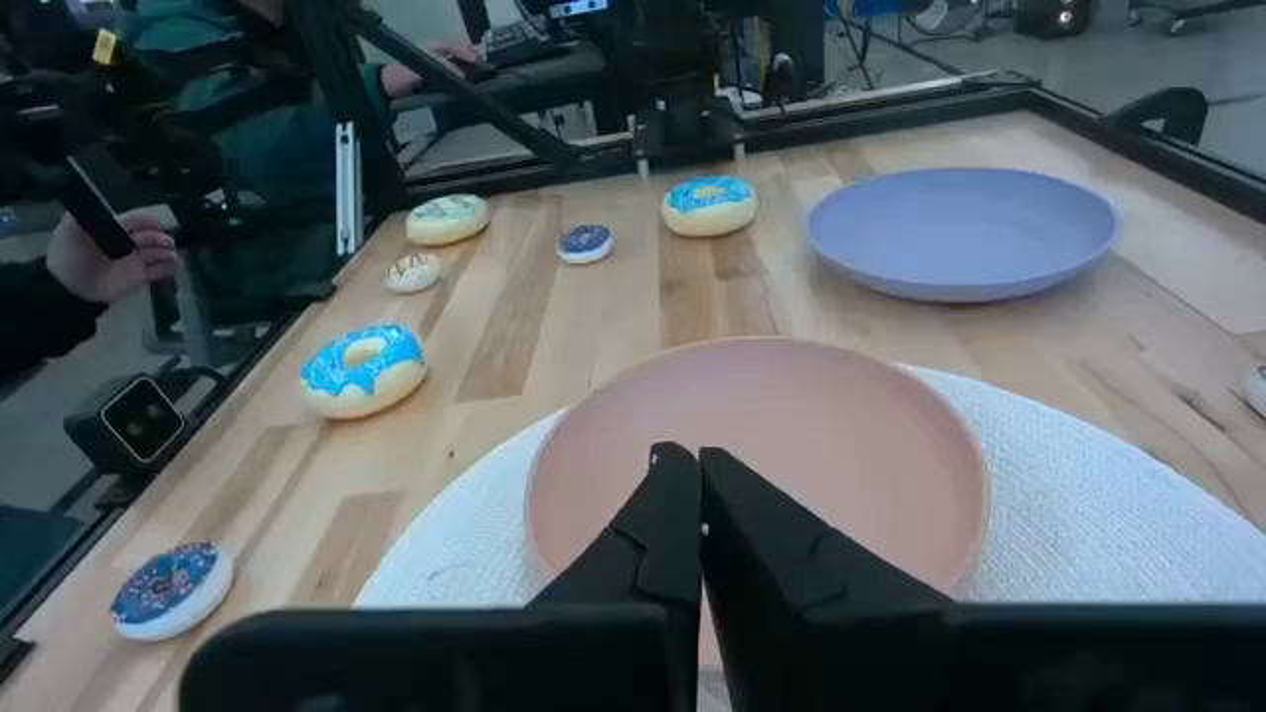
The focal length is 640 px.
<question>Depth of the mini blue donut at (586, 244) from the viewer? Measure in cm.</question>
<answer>55.1</answer>
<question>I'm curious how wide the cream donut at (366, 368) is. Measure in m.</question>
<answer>0.077</answer>
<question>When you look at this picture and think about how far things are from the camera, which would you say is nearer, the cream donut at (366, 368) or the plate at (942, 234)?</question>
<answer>cream donut</answer>
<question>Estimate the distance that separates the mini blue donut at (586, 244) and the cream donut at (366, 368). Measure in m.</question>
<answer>0.222</answer>
